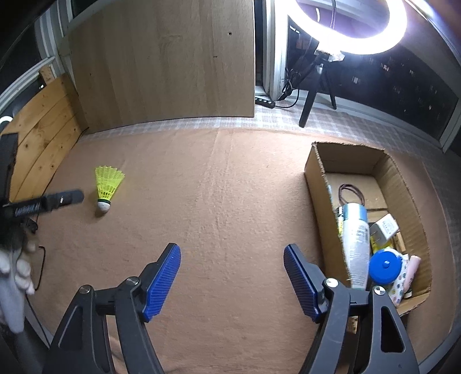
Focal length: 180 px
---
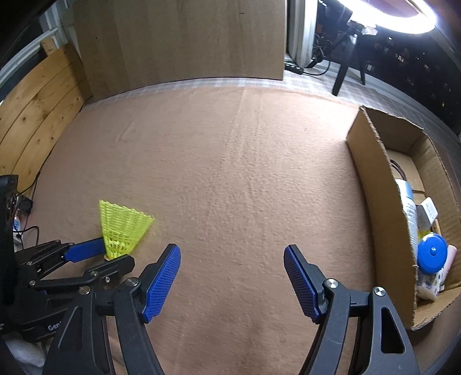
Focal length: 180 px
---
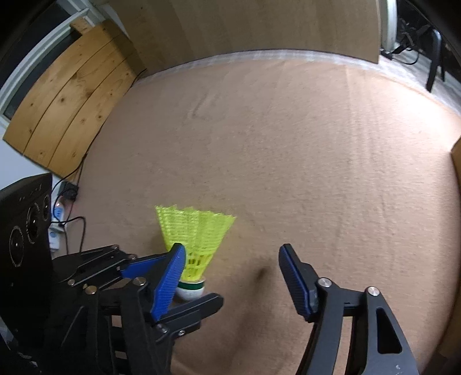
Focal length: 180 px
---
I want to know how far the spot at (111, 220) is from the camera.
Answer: 214mm
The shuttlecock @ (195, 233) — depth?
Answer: 125mm
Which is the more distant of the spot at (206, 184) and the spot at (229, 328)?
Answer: The spot at (206, 184)
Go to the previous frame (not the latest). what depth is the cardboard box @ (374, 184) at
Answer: 149mm
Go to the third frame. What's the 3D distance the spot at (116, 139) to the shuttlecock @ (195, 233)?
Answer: 305mm
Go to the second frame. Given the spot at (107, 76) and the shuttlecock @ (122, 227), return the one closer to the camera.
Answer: The shuttlecock @ (122, 227)
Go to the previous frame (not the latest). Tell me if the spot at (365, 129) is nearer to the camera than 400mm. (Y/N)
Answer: Y
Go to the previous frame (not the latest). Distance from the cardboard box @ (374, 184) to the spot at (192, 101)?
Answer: 307mm
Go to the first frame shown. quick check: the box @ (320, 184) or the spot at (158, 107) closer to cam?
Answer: The box @ (320, 184)
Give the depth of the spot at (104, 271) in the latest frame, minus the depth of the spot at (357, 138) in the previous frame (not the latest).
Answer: -70mm
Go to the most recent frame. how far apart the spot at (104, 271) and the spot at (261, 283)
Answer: 127mm
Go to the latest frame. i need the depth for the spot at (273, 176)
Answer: 155mm
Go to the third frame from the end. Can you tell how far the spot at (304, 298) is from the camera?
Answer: 74mm
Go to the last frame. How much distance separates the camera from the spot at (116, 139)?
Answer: 292mm
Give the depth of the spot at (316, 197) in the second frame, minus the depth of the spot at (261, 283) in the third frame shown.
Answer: 53mm
